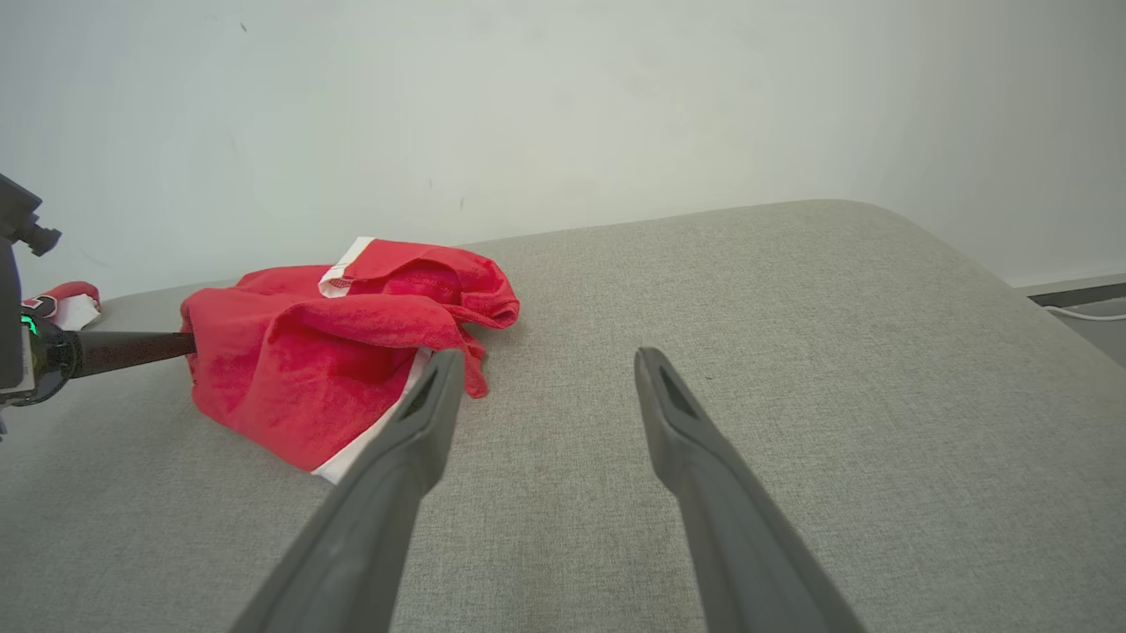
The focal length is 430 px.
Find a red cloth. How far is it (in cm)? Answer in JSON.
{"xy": [299, 363], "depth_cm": 22.2}
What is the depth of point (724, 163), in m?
0.554
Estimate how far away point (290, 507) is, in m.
0.222
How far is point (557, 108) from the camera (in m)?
0.515
